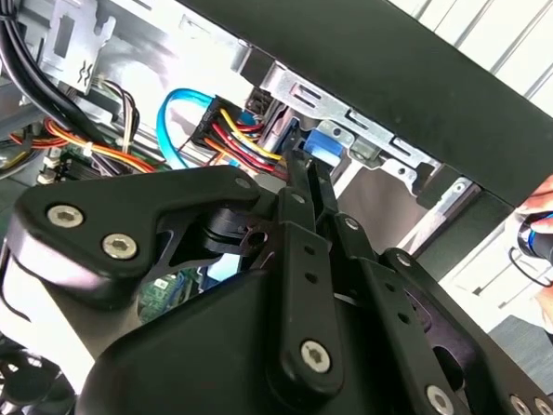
Determine whether the point at (103, 63) is located at a distance greater than 50 centimeters from the camera.
=> No.
Next: the point at (512, 287) or the point at (369, 398), which is closer to the camera?
=> point at (369, 398)
Camera distance of the point at (29, 318) (cm)? Digits only.
=> 7.6
Compute the norm of the vector from the point at (512, 287) to the point at (369, 398). (in cm) Digits only.
=> 41.8
Range to the point at (108, 47) (cm)? Digits only.
=> 29.2
depth from camera for the point at (431, 248)
(in cm) Digits only.
=> 17.1
How much distance separates the camera from the point at (57, 129) (cm)? Digits only.
=> 22.7
How much is the distance from the point at (108, 47) to the point at (29, 318) (cm)? Digits only.
=> 27.8
